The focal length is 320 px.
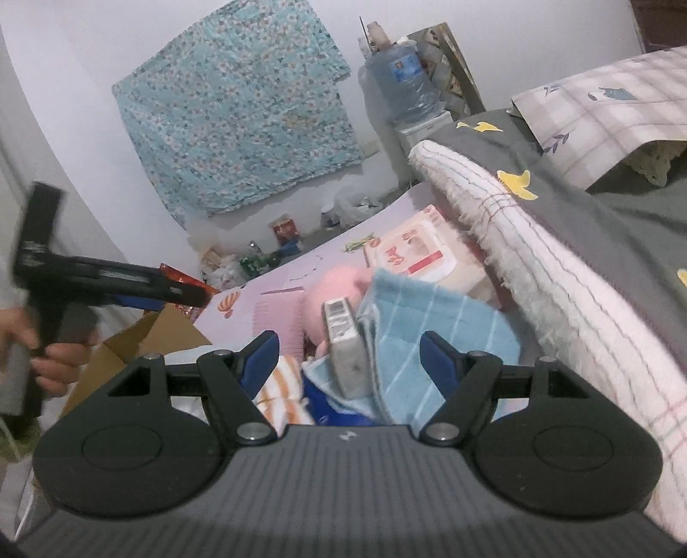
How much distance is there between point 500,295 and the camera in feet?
0.744

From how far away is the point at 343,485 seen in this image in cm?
4.3

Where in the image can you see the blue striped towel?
[434,326]

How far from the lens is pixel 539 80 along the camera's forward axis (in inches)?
53.88

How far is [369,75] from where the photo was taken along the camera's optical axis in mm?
1427

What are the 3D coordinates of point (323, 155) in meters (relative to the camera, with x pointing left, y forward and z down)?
(0.140, 1.638, -0.579)

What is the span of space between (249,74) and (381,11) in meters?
0.756

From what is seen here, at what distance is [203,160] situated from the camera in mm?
1600

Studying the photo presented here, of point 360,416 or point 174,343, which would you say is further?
point 174,343

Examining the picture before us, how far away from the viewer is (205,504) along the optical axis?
0.036m

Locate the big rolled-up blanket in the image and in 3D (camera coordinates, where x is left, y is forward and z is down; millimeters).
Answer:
(536, 266), at (-114, 174, 1)

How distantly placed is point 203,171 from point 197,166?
5.0 centimetres

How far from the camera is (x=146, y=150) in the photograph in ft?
5.046

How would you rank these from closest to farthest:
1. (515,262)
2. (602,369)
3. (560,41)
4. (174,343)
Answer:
1. (602,369)
2. (515,262)
3. (174,343)
4. (560,41)

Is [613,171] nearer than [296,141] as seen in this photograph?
Yes

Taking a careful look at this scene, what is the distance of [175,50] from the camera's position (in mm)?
1284

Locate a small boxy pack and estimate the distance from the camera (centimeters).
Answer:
(345, 338), 21.5 centimeters

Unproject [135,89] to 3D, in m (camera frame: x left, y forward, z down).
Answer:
(1.249, 1.361, -1.021)

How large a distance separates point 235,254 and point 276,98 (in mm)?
940

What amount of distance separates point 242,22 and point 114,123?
98.5cm
